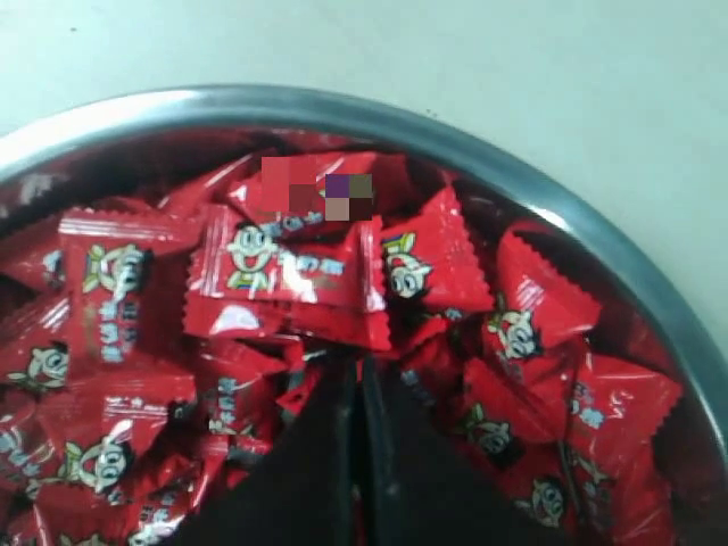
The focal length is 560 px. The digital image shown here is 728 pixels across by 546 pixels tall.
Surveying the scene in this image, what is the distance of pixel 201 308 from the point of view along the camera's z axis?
12.6 centimetres

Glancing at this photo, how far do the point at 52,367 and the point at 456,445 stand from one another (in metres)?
0.10

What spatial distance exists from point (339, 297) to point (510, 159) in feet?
0.15

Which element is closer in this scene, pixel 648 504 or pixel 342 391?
pixel 342 391

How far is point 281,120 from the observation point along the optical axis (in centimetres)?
11.5

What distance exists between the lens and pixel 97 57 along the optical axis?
151 mm

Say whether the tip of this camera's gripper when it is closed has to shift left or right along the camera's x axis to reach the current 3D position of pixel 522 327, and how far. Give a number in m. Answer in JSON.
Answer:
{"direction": "right", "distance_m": 0.035}

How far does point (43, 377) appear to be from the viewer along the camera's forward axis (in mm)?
138

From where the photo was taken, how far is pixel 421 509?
6.6cm

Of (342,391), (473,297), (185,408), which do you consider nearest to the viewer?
(342,391)

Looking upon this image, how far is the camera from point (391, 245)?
4.84 inches

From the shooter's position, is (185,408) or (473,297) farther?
(185,408)

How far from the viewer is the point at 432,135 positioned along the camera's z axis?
0.373ft

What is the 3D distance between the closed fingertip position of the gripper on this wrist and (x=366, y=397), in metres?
0.02

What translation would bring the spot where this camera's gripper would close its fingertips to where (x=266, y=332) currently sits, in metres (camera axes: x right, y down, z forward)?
(-0.021, -0.013, 0.004)

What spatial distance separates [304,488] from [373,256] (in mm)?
61

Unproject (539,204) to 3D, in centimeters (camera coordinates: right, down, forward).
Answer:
(3.6, -0.9, 11.5)

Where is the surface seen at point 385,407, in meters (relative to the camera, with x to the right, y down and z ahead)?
(0.004, 0.026, 0.093)

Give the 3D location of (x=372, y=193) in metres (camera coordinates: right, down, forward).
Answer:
(0.002, -0.012, 0.121)

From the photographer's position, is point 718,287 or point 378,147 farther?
point 718,287

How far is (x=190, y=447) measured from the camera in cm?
15.1

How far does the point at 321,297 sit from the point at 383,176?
28 mm

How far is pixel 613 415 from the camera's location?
0.13 meters

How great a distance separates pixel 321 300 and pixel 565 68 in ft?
0.30

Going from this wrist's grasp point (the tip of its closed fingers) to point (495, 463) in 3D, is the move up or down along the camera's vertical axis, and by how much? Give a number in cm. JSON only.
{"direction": "down", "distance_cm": 2.2}

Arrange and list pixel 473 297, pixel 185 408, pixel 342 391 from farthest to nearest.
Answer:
pixel 185 408 > pixel 473 297 > pixel 342 391

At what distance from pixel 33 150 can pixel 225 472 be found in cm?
9.5
